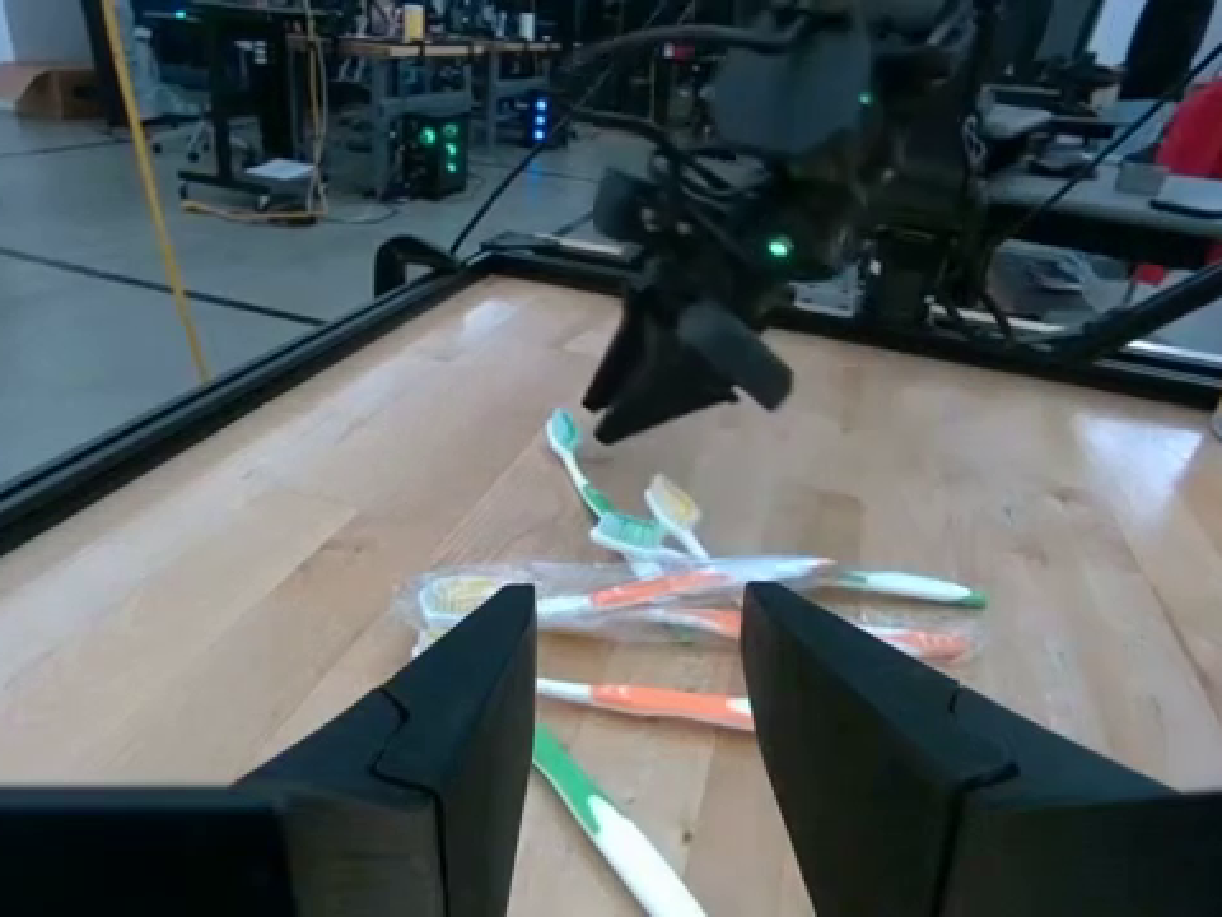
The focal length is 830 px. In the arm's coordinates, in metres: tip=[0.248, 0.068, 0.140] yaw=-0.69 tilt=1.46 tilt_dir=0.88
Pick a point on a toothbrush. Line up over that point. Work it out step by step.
Toothbrush: at (617, 839)
Spot straight below the gripper: below the image
Error right in the image ≈ 0.018 m
Error up in the image ≈ 0.082 m
Image right, in the arm's axes = (cos(yaw), sin(yaw)) = (cos(-0.69), sin(-0.69)) = (0.771, -0.637)
Image up, in the arm's axes = (-sin(yaw), cos(yaw)) = (0.637, 0.771)
Move = error right × image right + error up × image up = 0.018 × (0.771, -0.637) + 0.082 × (0.637, 0.771) = (0.066, 0.052) m
Goal = tip + move = (0.248, 0.068) + (0.066, 0.052) = (0.314, 0.120) m
Length of the move = √(0.066² + 0.052²) = 0.084 m
Lined up before the move (within 0.02 m)? 0.084 ≥ 0.02, so no
